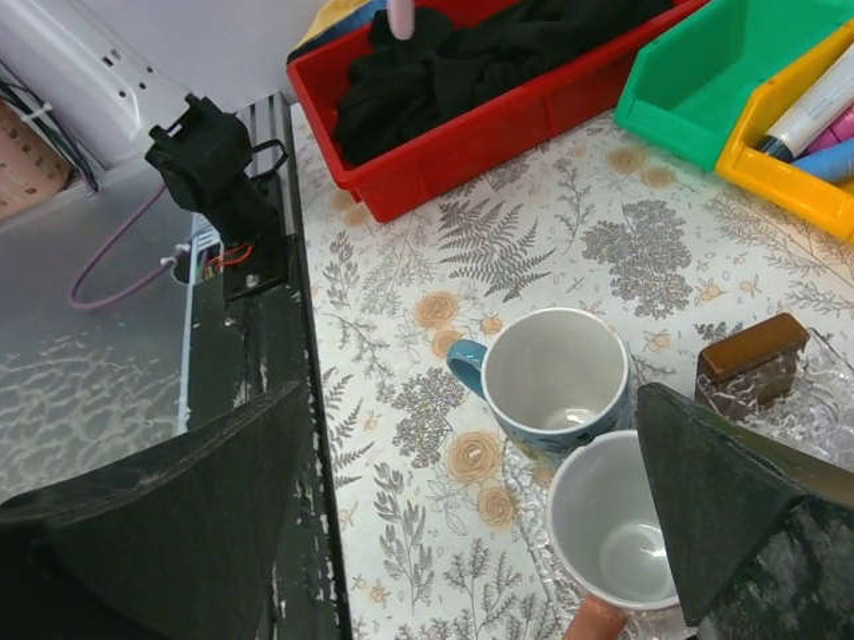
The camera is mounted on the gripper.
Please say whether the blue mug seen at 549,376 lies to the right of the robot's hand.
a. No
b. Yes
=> b
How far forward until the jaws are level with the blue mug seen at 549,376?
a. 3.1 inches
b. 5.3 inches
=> b
